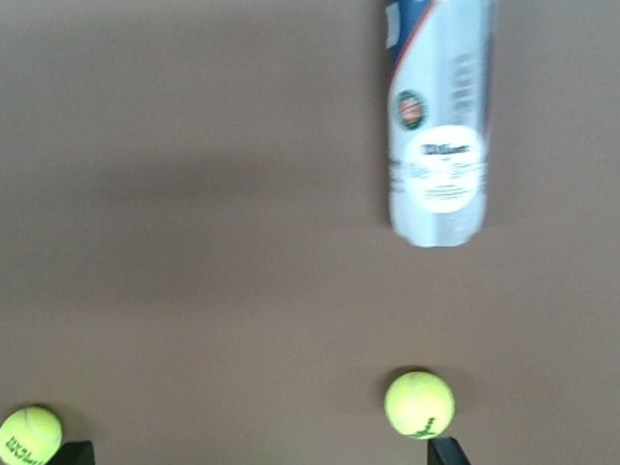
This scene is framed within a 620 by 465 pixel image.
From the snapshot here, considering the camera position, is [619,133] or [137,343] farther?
[137,343]

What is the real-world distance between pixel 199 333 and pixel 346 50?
0.322 meters

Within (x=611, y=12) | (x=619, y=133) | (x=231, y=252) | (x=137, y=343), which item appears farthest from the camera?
(x=137, y=343)

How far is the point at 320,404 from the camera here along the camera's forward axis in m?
0.628

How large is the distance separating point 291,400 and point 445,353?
178 millimetres

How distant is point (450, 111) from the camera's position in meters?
0.410

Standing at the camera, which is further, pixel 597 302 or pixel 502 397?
pixel 502 397

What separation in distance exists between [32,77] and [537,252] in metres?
0.478

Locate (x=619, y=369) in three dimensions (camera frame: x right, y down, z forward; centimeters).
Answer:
(32.0, 14.2, 58.3)

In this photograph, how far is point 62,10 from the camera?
45.5 centimetres

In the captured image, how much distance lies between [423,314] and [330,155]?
0.626ft

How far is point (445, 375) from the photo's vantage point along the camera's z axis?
60.0cm

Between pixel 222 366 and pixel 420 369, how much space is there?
213 millimetres

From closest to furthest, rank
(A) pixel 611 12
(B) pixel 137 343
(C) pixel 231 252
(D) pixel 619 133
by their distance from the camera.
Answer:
(A) pixel 611 12
(D) pixel 619 133
(C) pixel 231 252
(B) pixel 137 343

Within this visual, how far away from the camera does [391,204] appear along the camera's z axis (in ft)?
1.566

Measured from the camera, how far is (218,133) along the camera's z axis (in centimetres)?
49.5

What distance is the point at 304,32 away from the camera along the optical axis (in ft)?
1.488

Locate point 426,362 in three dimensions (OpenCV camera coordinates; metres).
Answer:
(0.122, 0.137, 0.593)

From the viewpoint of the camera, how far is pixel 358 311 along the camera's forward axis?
0.570 metres

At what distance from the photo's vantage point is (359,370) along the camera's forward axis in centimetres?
60.3

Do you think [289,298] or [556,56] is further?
[289,298]

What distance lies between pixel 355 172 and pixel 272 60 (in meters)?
0.120

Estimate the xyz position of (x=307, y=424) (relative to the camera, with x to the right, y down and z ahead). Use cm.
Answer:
(-0.4, 22.1, 64.2)
